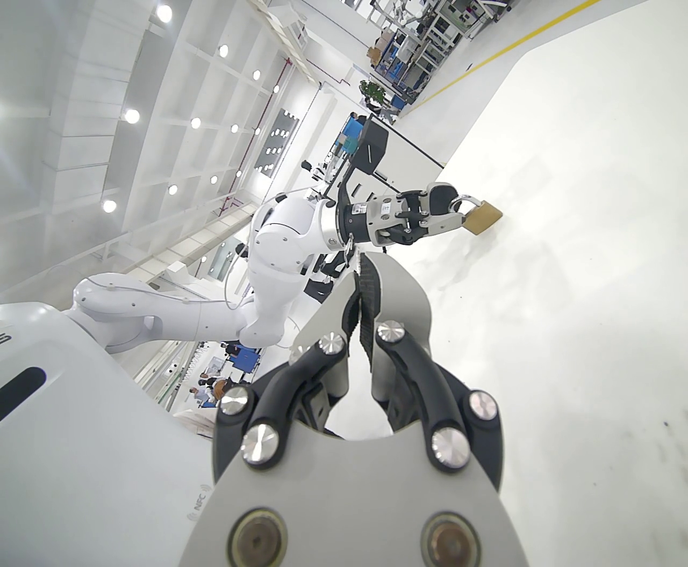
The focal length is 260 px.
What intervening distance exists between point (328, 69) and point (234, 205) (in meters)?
3.59

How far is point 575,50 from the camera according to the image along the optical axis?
338 millimetres

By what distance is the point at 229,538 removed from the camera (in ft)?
0.14

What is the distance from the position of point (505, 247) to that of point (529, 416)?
18.1cm

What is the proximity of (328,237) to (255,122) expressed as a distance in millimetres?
6316

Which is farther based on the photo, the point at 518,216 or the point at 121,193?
the point at 121,193

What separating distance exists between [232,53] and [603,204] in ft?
17.79

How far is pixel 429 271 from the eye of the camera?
1.390ft

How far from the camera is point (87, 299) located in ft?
1.32

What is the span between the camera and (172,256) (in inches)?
188.45

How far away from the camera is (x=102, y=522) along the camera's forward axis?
211mm

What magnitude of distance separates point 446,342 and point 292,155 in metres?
6.18

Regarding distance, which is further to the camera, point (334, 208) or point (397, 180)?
point (397, 180)

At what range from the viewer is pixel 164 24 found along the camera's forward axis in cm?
266.2

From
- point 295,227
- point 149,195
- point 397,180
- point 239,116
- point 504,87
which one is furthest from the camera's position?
point 239,116

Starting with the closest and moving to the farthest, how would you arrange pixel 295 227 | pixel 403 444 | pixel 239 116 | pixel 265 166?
pixel 403 444, pixel 295 227, pixel 239 116, pixel 265 166

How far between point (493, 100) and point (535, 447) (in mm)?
617

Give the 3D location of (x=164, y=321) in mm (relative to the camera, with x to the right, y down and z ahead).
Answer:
(-371, 104, 500)

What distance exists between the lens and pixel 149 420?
1.020 ft

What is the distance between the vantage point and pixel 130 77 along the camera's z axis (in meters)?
2.68

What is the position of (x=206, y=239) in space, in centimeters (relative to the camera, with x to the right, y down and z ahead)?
(-296.6, -64.8, 530.3)

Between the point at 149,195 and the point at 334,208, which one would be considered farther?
the point at 149,195

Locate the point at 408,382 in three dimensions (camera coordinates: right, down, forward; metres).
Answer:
(0.017, 0.032, 0.072)
